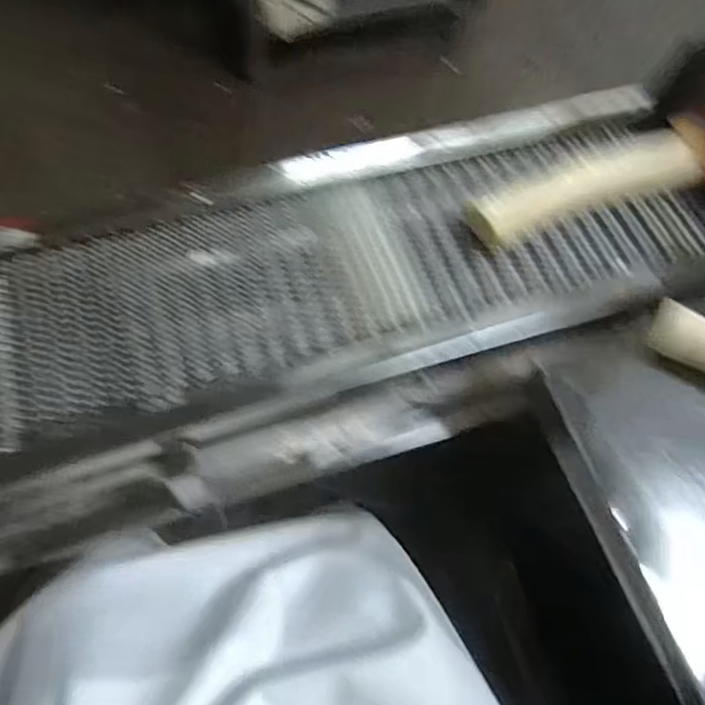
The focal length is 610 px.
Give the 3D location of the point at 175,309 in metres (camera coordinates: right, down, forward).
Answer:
(-0.148, -0.036, 0.502)

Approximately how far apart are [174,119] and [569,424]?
1.635 meters

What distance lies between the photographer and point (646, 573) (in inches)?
18.43

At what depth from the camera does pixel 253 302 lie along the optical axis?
514mm

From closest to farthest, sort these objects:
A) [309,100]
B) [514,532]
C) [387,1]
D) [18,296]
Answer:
[18,296] → [514,532] → [387,1] → [309,100]

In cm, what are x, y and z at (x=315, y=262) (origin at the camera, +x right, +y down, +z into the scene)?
(-3.4, -8.0, 54.0)

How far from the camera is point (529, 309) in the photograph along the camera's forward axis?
540 millimetres

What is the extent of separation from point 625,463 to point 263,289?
32.5cm

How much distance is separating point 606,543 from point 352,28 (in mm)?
1617

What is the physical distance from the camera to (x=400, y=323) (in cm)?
52.5

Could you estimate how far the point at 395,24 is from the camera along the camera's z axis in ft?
5.662

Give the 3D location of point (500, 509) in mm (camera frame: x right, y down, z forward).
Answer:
(174, 184, 741)

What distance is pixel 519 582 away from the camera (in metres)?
0.709

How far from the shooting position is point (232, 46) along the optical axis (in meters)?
1.718

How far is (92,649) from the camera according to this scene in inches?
19.98

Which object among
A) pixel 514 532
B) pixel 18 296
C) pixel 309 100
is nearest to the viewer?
pixel 18 296

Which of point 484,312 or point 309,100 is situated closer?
point 484,312

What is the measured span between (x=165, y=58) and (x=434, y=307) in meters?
1.558

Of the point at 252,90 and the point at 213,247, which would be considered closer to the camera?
the point at 213,247

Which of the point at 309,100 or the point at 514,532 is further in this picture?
the point at 309,100

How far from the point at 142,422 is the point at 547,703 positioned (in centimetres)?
52.1

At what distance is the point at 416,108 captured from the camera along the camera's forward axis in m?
1.922

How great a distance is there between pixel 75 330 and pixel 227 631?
0.282 m
